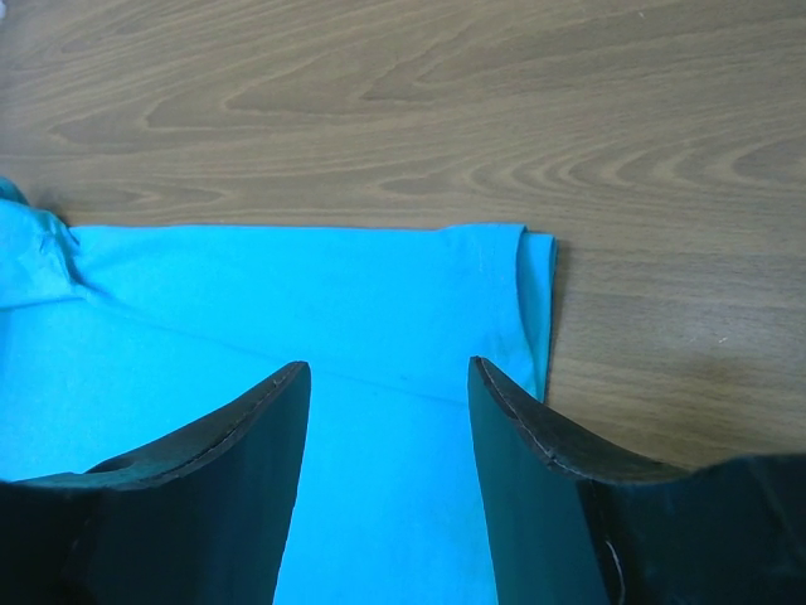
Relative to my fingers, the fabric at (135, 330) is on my left.
